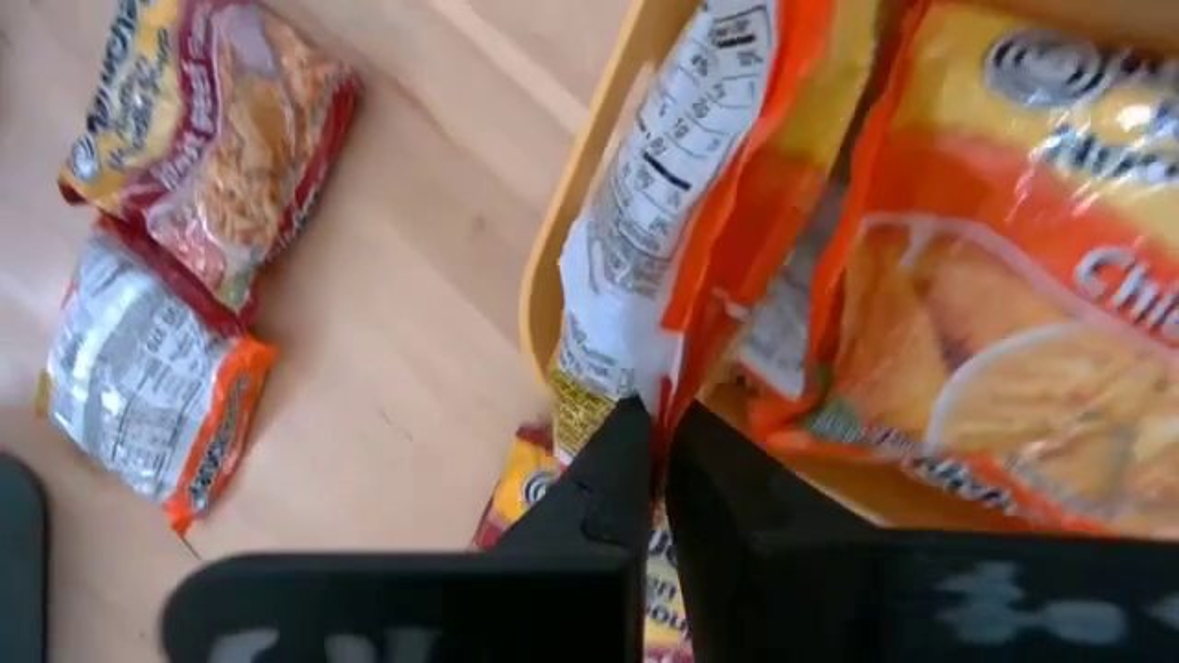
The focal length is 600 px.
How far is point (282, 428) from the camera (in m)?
0.310
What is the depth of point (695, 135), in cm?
9.1
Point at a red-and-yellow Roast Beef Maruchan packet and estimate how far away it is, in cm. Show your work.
Pixel: (207, 148)
Opposite edges: (100, 84), (311, 207)
Apparent size = √((311 - 100)² + (207 - 84)²) = 244 px
True size ≈ 10.1 cm
Depth = focal length · true size / apparent size = 600 · 10.1 / 244 = 24.8 cm
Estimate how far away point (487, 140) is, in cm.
24.4
